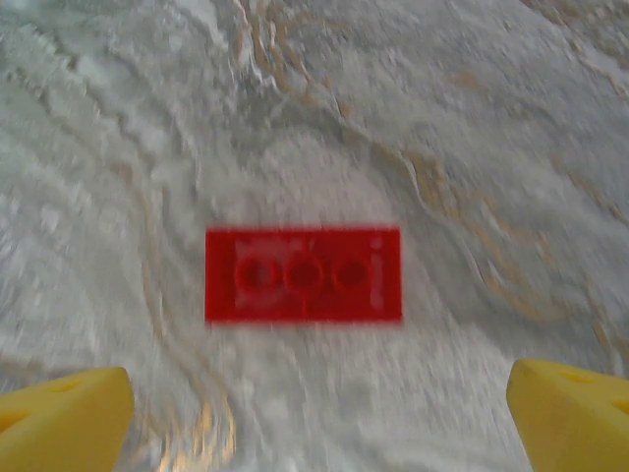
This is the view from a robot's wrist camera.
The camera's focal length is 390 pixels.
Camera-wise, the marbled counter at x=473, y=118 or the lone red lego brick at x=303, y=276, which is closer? lone red lego brick
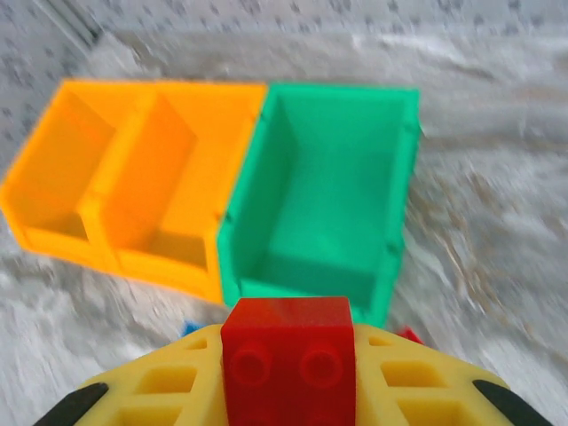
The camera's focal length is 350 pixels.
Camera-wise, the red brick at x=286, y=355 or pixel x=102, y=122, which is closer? red brick at x=286, y=355
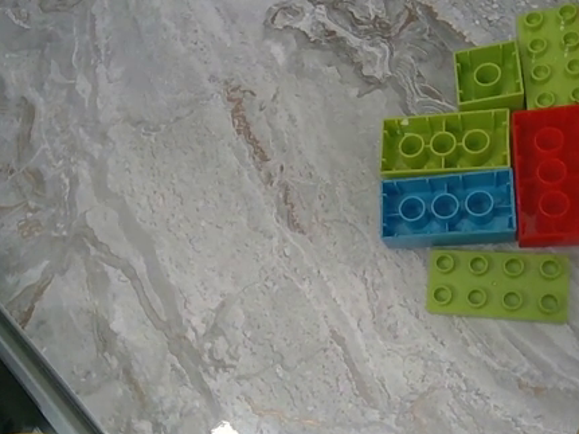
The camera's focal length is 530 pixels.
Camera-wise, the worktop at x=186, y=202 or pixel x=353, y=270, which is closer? pixel x=353, y=270
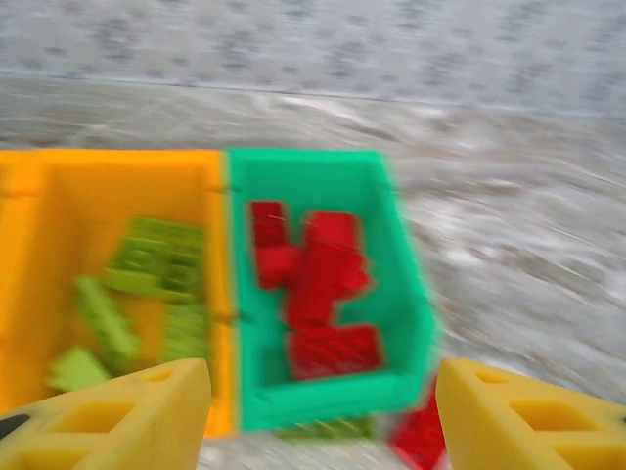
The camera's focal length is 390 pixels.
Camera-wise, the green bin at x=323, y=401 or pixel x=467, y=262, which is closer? green bin at x=323, y=401
